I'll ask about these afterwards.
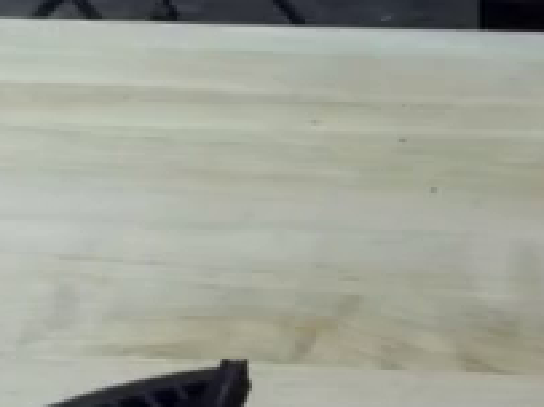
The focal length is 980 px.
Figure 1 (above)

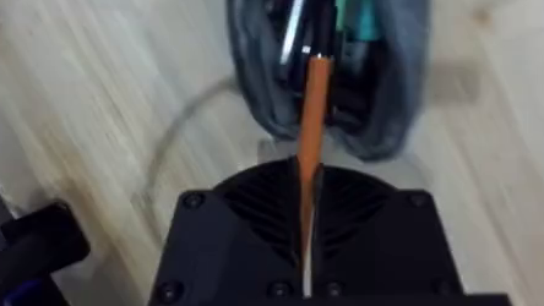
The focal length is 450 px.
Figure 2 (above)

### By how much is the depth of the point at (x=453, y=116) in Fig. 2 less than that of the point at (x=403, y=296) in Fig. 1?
12.9 cm

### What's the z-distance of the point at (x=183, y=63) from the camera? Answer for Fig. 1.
63.9 cm

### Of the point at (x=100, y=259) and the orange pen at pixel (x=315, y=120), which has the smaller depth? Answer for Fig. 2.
the orange pen at pixel (x=315, y=120)

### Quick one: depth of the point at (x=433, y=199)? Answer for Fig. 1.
49.1 cm

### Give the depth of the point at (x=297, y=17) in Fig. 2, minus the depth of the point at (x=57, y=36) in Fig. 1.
-42.5 cm

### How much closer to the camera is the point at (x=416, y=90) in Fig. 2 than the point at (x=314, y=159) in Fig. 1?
31.4 cm

